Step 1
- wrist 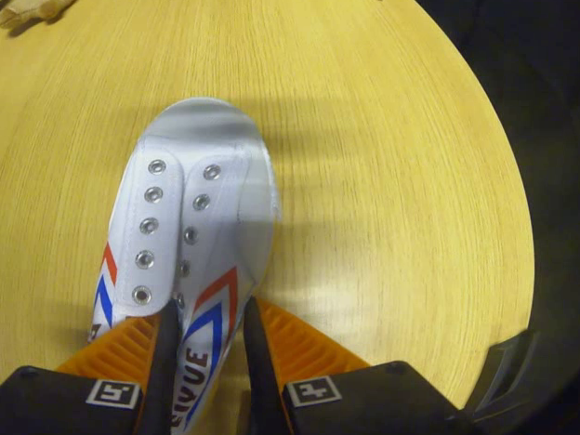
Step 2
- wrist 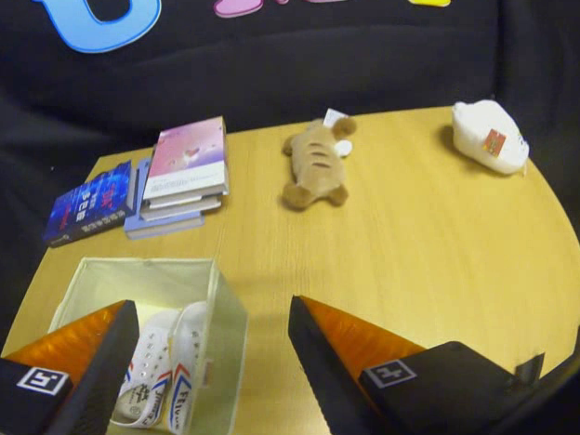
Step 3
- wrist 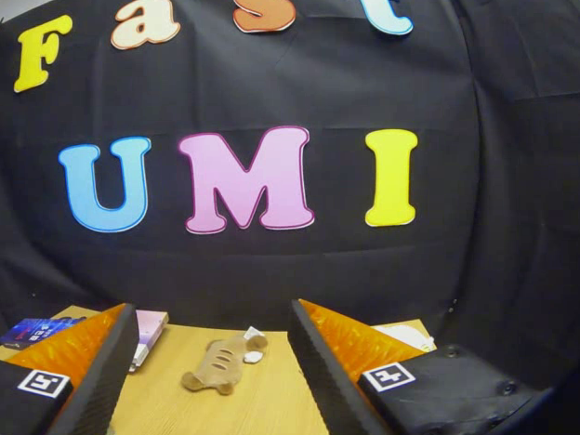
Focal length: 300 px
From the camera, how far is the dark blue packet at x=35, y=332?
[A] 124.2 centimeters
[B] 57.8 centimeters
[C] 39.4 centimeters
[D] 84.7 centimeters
[B]
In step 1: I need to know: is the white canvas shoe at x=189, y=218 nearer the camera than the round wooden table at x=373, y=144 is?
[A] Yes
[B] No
[A]
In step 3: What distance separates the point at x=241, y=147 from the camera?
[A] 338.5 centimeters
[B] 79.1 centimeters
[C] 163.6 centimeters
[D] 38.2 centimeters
[B]
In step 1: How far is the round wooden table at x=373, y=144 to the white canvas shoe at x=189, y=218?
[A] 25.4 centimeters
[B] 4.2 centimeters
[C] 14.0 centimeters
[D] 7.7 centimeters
[C]
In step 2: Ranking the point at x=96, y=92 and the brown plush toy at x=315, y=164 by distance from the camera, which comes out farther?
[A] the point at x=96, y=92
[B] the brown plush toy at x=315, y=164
[A]
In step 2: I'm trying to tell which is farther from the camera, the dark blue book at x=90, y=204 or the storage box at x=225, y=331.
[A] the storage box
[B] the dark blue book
[B]
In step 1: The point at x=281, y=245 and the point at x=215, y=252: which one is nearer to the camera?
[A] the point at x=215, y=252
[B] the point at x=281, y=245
[A]
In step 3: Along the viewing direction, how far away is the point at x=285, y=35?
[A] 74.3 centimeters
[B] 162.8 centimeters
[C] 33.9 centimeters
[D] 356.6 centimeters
[A]
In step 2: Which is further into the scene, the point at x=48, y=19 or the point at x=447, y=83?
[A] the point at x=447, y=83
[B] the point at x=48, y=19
[A]
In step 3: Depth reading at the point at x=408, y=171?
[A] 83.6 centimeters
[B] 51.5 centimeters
[A]
